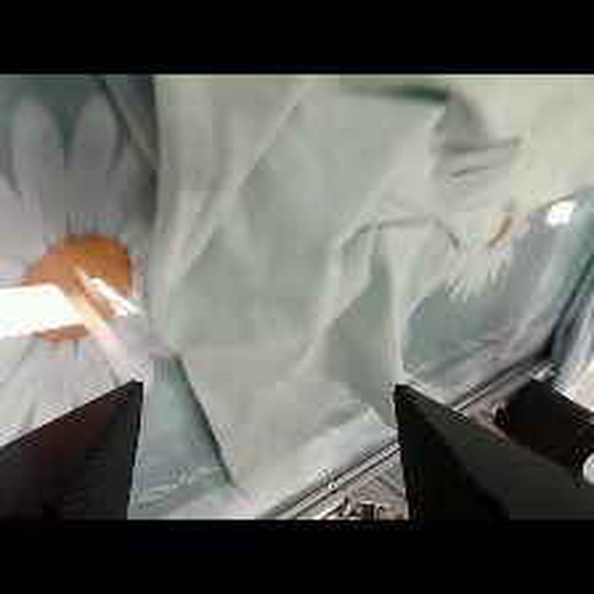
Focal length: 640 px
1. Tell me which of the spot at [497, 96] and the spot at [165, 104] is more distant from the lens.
The spot at [497, 96].
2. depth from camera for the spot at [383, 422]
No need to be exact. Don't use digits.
Forty-five centimetres.
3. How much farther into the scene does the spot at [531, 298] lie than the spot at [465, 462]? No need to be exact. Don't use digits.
Forty-eight centimetres.
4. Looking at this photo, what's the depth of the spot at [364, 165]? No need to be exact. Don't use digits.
Twenty-eight centimetres.
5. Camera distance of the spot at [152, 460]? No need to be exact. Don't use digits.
Twenty-seven centimetres.
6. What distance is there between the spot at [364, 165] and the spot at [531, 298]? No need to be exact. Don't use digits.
Thirty-five centimetres.
